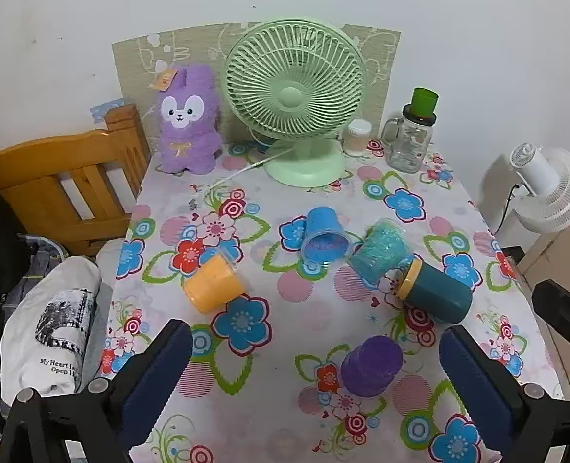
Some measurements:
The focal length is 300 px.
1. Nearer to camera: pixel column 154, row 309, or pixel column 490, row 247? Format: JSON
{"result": "pixel column 154, row 309"}
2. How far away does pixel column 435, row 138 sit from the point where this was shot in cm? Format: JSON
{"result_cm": 72.6}
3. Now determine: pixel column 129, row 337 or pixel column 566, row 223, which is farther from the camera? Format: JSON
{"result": "pixel column 566, row 223"}
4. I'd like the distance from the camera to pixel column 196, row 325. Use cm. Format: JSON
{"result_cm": 40.3}
